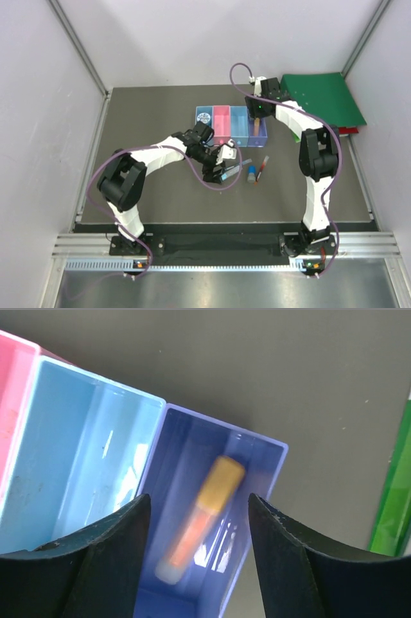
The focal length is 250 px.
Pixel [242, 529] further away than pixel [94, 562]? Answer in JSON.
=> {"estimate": true}
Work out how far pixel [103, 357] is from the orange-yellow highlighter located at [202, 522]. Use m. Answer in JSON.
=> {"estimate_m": 0.160}
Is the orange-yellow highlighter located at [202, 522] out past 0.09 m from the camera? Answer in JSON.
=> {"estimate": true}
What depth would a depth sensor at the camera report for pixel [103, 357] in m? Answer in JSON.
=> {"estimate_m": 0.208}
